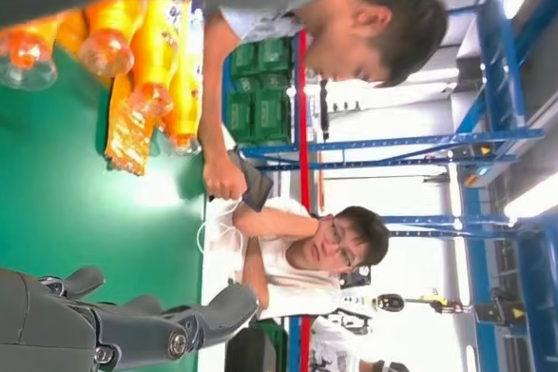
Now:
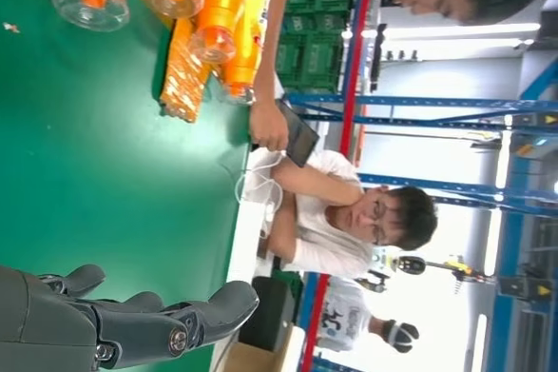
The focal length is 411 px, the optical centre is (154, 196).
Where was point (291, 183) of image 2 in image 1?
[252, 227]
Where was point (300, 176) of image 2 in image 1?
[260, 219]
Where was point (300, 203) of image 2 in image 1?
[264, 249]
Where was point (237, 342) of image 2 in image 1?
out of view
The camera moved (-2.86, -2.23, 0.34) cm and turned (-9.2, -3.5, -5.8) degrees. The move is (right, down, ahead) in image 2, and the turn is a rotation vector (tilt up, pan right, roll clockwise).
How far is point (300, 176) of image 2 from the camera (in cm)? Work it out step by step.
Match in image 1: (260, 219)
Lens distortion: small
Without the rotation = (260, 219) rotated by (9.2, 3.5, 5.8) degrees = (288, 165)
Parallax in x = 288 - 300 = -12 px
Pixels from centre = 288 - 154 = 134 px
Depth = (focal length * move right - pixels from centre * move ahead) / parallax = (411 * (-2.86) - 134 * 0.34) / (-12) = (-1175.46 - 45.56) / (-12) = -1221.02 / (-12) = 101.8 cm
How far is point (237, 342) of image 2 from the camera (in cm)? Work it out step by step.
Match in image 1: out of view, so can't triangulate
Depth: about 101.4 cm
